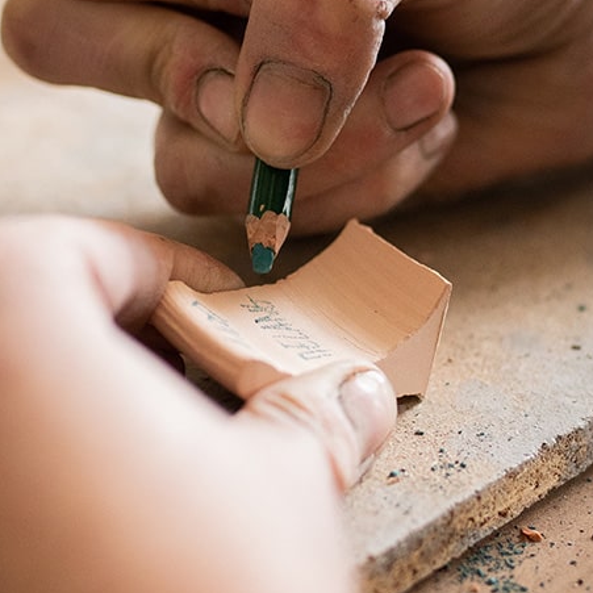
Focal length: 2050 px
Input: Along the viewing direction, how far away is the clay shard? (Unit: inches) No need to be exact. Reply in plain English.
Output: 14 in from the camera.
